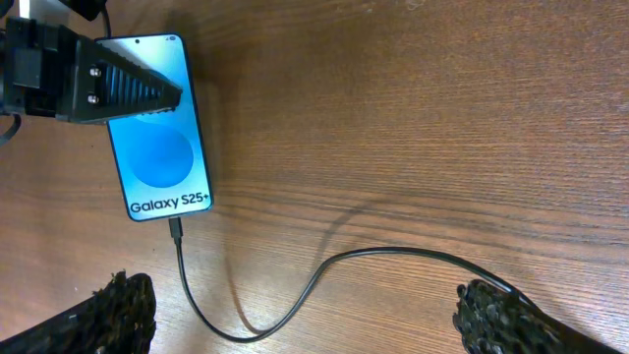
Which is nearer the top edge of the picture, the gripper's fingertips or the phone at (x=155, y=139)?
the phone at (x=155, y=139)
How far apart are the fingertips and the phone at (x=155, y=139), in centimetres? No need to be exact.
23
